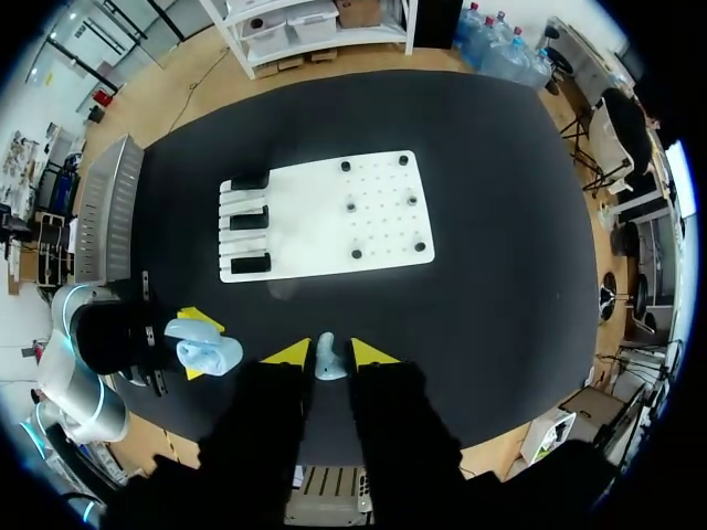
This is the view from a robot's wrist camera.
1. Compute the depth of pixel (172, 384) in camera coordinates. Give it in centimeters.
31.2
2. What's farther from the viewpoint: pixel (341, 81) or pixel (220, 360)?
pixel (341, 81)
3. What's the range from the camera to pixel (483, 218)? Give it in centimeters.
28.0
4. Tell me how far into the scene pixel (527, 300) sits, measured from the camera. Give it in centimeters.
26.2
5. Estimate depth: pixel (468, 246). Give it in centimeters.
28.0
